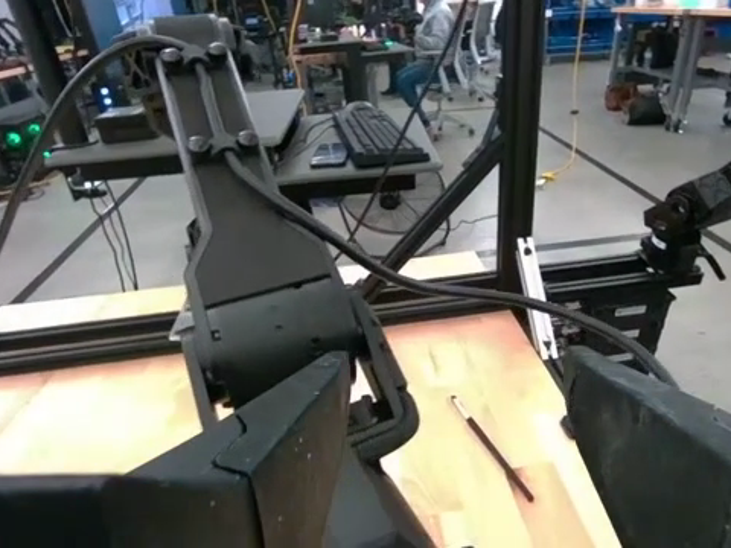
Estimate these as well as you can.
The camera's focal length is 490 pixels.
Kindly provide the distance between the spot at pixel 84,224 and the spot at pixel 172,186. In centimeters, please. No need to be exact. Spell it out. seventy-two centimetres
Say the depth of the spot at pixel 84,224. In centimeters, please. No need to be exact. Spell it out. three hundred forty-eight centimetres
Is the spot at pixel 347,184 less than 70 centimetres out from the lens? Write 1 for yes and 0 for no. 0
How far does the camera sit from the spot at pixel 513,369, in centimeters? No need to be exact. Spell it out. fifty-five centimetres
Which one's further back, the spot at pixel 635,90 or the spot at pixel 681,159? the spot at pixel 635,90
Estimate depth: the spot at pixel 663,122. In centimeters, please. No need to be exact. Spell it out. four hundred thirty-one centimetres
